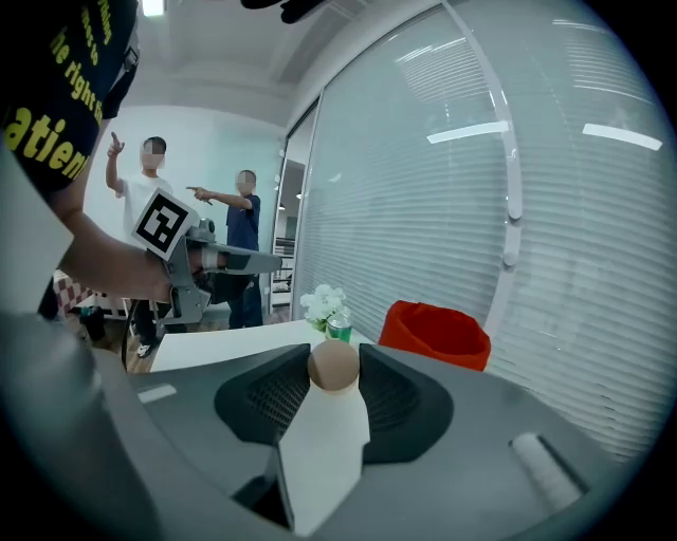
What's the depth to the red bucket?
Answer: Approximately 290 millimetres
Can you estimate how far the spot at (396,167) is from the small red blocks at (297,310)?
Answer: Not in frame
